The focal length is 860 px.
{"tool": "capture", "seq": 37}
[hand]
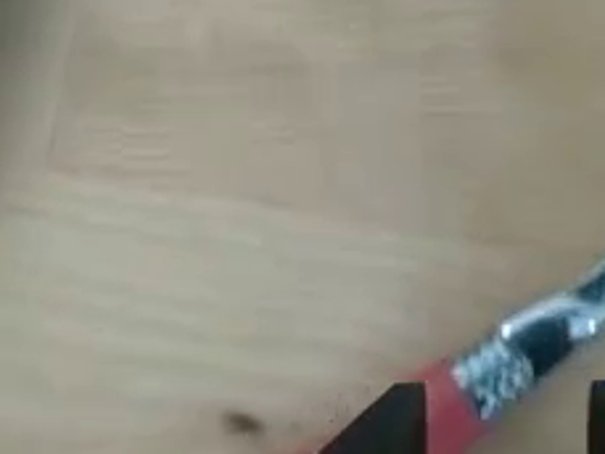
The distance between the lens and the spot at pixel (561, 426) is 4.8 in.
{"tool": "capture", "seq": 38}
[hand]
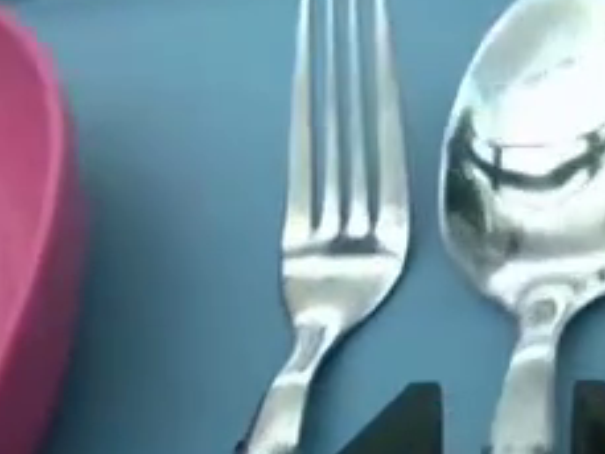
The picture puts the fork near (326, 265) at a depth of 6.2 in.
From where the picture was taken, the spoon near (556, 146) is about 5.4 in away.
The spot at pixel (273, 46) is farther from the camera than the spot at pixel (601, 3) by 2.9 in.
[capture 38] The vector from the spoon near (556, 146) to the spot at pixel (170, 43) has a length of 5.2 in.
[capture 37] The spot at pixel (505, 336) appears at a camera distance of 4.8 in.
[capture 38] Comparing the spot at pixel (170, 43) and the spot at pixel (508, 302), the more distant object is the spot at pixel (170, 43).
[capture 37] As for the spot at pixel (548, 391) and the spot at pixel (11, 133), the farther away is the spot at pixel (11, 133).
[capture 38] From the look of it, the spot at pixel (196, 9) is 9.7 in from the camera.
